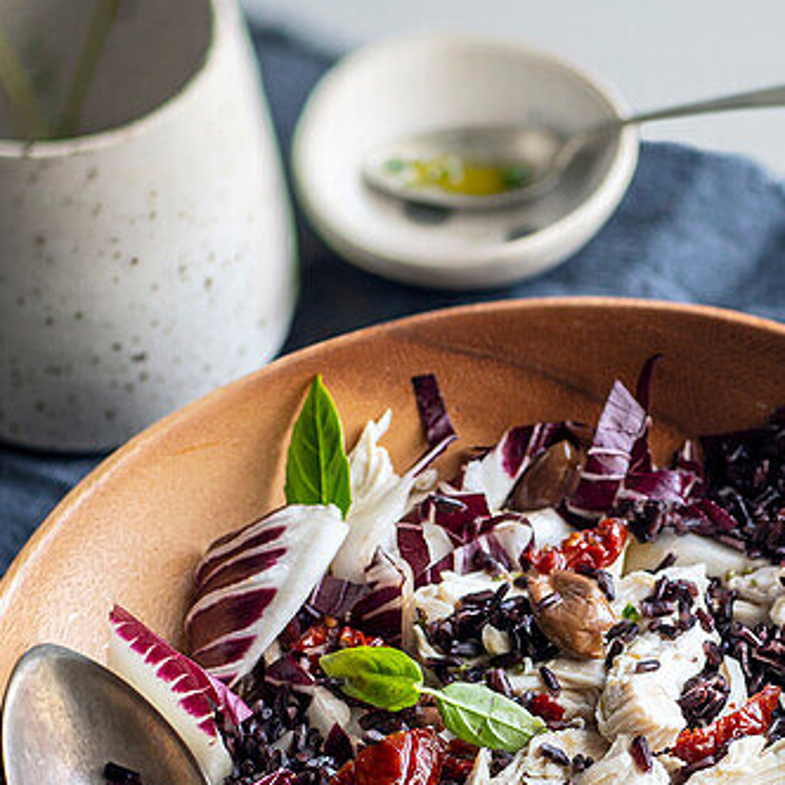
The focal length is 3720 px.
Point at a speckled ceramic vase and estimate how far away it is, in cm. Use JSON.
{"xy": [83, 213], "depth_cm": 90.6}
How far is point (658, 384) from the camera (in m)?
0.925
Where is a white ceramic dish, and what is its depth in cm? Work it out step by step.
Location: (438, 102)
Endpoints: (292, 152), (634, 166)
Span in pixels = sqrt((634 - 292)^2 + (166 - 152)^2) = 342 px
Real span: about 9.3 cm
Distance from the camera = focal length * real span / span in pixels = 3720 * 9.3 / 342 = 101.2 cm
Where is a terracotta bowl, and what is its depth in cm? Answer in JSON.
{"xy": [490, 391], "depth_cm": 92.8}
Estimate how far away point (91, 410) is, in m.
0.954
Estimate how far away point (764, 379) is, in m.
0.916
